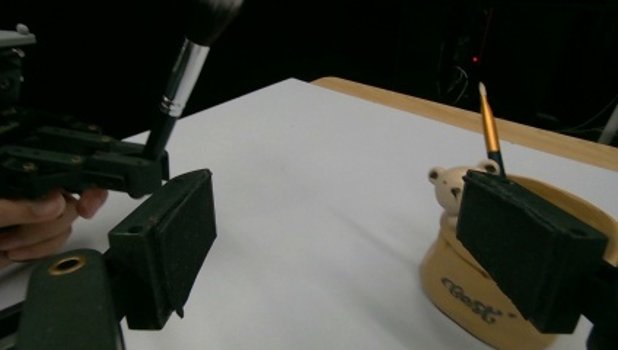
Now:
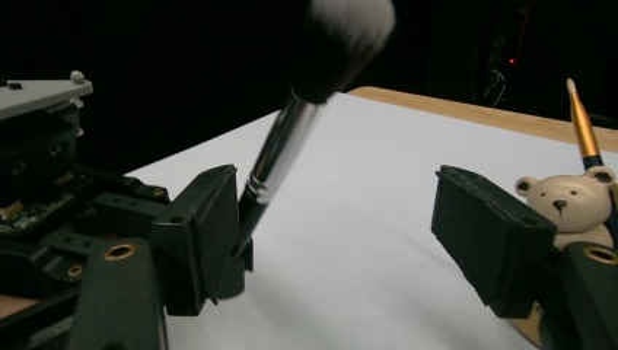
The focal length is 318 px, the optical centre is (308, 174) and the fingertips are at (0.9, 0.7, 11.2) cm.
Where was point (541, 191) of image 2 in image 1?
[444, 179]
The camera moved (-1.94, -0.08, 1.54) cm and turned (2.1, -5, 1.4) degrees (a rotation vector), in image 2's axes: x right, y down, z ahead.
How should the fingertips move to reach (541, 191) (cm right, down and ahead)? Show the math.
Same point in image 1: (444, 179)
Lens distortion: small
Corrected for the turn = (444, 179) rotated by (-2.1, 5, -1.4) degrees = (479, 187)
Parallax in x = 479 - 541 = -62 px
Pixels from centre = 479 - 308 = 171 px
Depth = (focal length × move right - pixels from centre × move ahead) / parallax = (318 × (-1.94) - 171 × 1.54) / (-62) = (-616.92 - 263.34) / (-62) = -880.26 / (-62) = 14.2 cm
Right of the camera = (x - centre x) × depth / focal length = (541 - 308) × 14.2 / 318 = 10.4 cm
Down from the camera = (y - centre y) × depth / focal length = (191 - 174) × 14.2 / 318 = 0.8 cm
From the fingertips = (right, down, depth) - fingertips = (10.4, 0.8, 14.2) - (0.9, 0.7, 11.2) = (9.5, 0.1, 3.0) cm
Is that point where the fingertips would close? no
